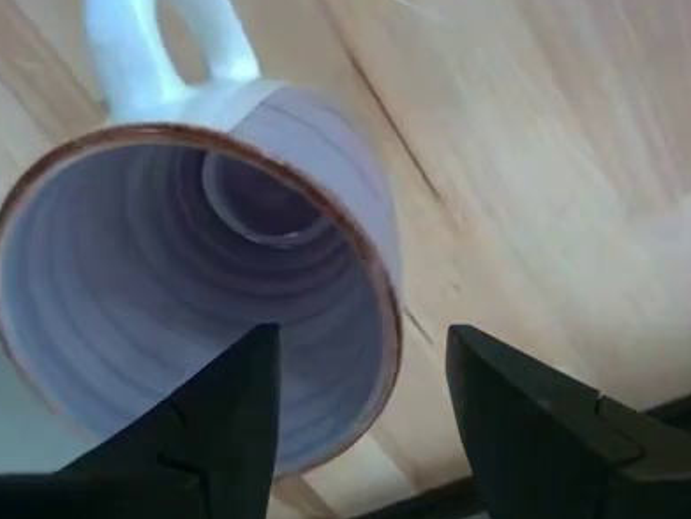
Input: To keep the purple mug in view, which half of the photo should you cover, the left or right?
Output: right
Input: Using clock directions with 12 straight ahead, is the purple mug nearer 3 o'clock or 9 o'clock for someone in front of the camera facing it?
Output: 3 o'clock
